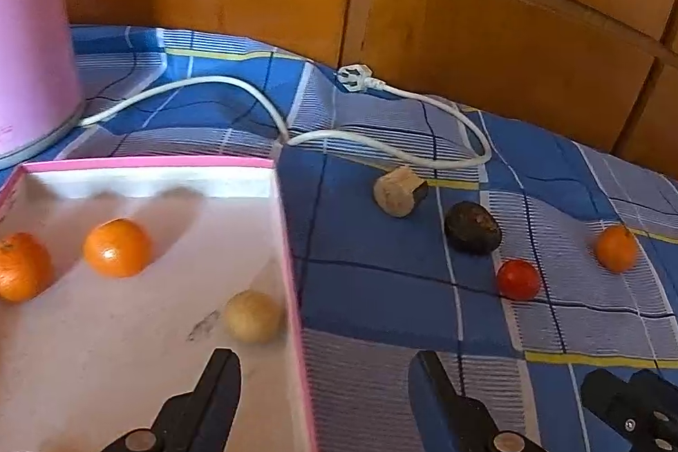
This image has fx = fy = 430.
Grasp planning: width of the pale round fruit at (251, 316)? Round it. Tell me briefly.
Answer:
roughly 3 centimeters
Tell which is farther away: the tomato at (520, 282) or the pale round fruit at (251, 316). Answer in a sentence.
Answer:
The tomato is more distant.
